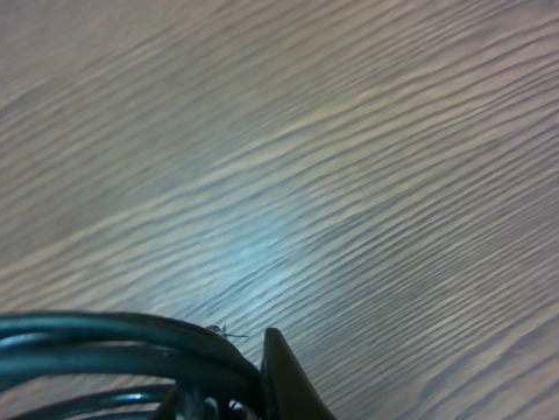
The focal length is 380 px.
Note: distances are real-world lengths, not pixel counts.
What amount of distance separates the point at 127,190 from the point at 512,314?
0.234 metres

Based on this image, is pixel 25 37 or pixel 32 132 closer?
pixel 32 132

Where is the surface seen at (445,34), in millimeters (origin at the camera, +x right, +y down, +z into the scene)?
(115, -122, 268)

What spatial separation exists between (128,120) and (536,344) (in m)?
0.275

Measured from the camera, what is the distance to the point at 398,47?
0.871ft

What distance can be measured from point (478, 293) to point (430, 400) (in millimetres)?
63

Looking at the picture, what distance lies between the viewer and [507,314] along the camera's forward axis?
21.0 cm

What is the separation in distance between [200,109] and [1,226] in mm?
149

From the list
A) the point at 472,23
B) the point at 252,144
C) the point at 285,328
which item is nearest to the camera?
the point at 285,328

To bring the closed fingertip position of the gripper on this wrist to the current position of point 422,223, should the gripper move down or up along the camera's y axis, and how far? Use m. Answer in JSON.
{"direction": "up", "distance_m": 0.027}

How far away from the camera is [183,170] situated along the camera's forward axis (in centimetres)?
23.8

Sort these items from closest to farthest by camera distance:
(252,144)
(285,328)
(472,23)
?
(285,328), (252,144), (472,23)

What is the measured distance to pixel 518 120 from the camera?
246 mm

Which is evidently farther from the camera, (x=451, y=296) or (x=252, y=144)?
(x=252, y=144)

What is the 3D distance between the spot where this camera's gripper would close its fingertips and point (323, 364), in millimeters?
122

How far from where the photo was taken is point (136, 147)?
0.244m

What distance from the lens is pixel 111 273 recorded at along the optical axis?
0.717ft

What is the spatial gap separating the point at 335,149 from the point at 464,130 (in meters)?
0.082

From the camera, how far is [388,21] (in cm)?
27.3

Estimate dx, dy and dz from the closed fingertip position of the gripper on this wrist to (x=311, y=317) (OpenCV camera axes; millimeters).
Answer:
(24, 25, 116)

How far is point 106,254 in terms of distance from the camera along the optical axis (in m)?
0.222

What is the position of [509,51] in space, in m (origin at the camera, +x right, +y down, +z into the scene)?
(0.154, -0.106, 0.262)

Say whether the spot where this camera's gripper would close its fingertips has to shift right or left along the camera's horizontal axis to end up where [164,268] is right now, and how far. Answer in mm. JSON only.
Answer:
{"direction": "left", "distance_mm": 62}

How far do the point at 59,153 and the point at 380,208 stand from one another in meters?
0.211

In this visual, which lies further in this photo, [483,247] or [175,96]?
[175,96]

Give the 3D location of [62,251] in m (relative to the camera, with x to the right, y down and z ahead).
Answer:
(-0.134, 0.025, 0.223)

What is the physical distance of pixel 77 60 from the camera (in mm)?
267
